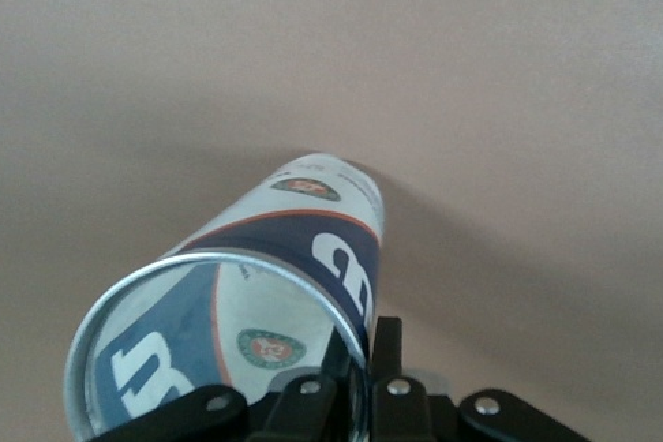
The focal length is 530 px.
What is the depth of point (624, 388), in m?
0.348
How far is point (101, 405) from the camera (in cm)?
14.3
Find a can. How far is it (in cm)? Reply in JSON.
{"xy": [240, 307], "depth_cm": 19.0}
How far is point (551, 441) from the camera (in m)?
0.099
